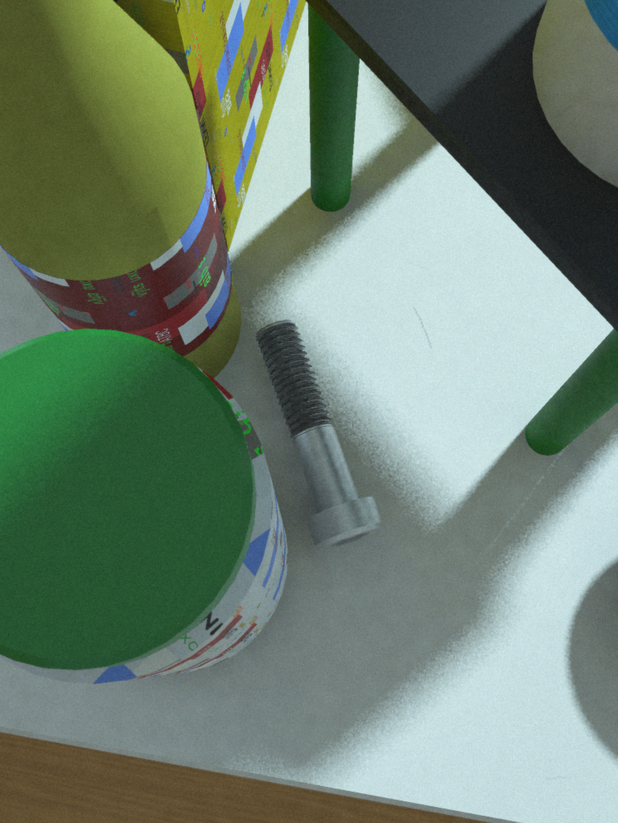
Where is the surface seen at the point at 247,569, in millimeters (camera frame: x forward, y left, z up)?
(210, 14, -35)

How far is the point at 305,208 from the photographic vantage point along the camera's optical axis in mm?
371

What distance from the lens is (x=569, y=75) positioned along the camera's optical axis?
219mm

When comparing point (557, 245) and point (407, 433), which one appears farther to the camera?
point (407, 433)

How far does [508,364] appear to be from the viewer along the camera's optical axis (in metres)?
0.355

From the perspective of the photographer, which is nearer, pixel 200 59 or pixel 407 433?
pixel 200 59

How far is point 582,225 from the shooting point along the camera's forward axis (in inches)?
9.10

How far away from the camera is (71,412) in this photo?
20.1 centimetres

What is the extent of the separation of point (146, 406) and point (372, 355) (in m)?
0.166

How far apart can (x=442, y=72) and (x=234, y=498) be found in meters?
0.124

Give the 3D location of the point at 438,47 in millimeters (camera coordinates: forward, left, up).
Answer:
(244, -33, 93)

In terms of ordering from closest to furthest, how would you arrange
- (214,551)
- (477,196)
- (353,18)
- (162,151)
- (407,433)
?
(214,551)
(162,151)
(353,18)
(407,433)
(477,196)

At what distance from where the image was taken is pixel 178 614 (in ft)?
0.625

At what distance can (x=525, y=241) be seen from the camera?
0.367m

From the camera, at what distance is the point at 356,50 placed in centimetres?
25.0

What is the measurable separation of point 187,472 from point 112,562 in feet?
0.077

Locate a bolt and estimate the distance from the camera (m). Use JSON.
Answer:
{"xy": [315, 442], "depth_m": 0.327}

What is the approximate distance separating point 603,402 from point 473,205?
12.6cm
